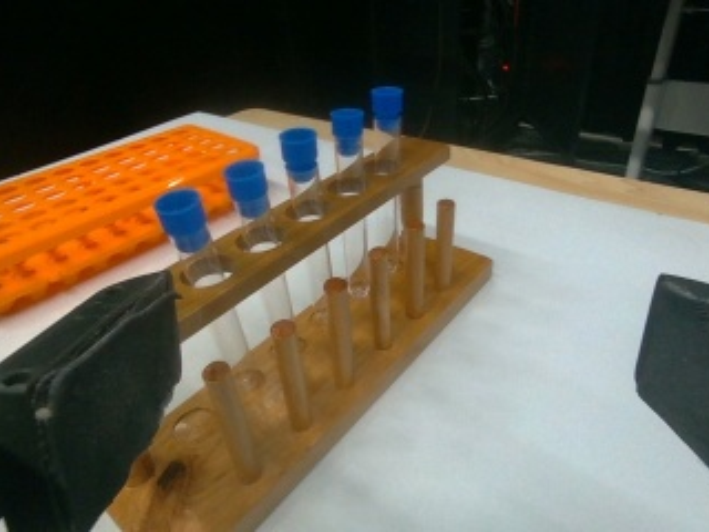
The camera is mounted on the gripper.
**Could you tell me how far apart the spot at pixel (242, 154) and the spot at pixel (260, 397) really are?**
0.246 metres

**Could you tell me how far apart the spot at pixel (289, 382) and the spot at pixel (437, 360) really are?**
0.098 metres

**Could you tell me how far apart the spot at pixel (289, 479) and the spot at pixel (670, 45) really are?**
1.647 metres

**What's the camera's distance to the spot at pixel (242, 154)?**
0.412 metres

